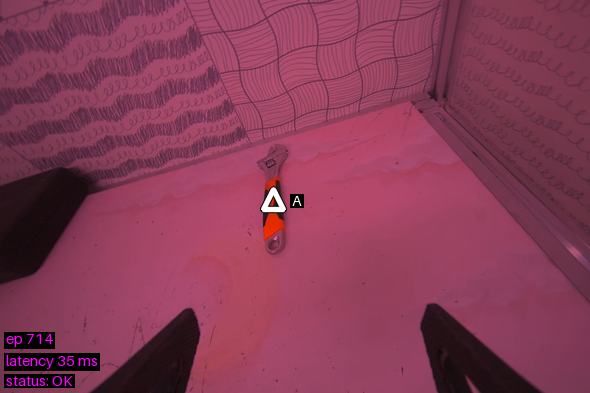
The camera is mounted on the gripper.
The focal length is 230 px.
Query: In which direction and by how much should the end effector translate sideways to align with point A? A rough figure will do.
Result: left by 5 centimetres
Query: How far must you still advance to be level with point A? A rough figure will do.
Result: approximately 23 centimetres
